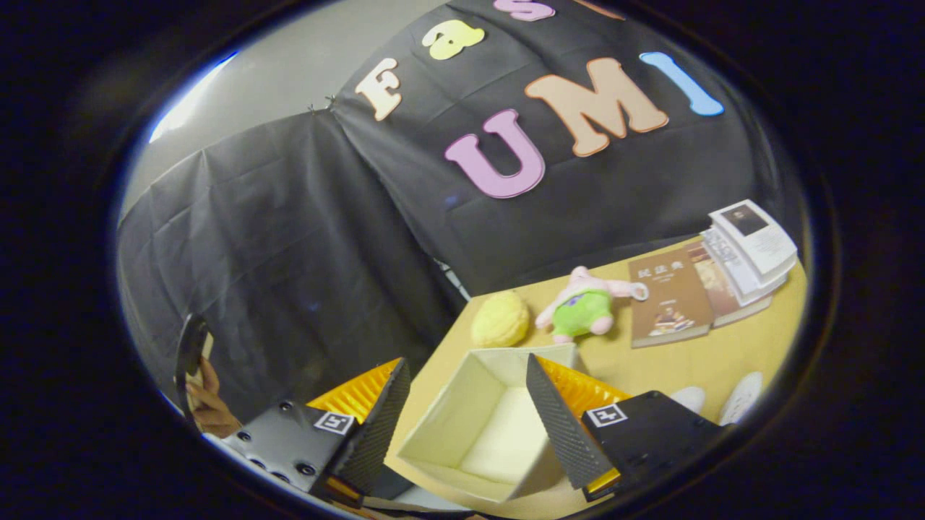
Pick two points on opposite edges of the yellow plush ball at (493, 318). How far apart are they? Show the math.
Physical size ≈ 14.6 cm
Edge pixels: (472, 320), (530, 317)
Size in the image = sqrt((530 - 472)^2 + (320 - 317)^2) = 58 px
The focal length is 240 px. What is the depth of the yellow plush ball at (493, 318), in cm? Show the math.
Distance from the camera = focal length * physical size / size in the image = 240 * 14.6 / 58 = 60.4 cm
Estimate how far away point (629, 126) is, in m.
0.434
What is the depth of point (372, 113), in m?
0.788
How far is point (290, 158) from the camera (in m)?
0.697
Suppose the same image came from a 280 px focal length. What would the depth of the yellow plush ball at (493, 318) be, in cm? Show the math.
Distance from the camera = focal length * physical size / size in the image = 280 * 14.6 / 58 = 70.5 cm
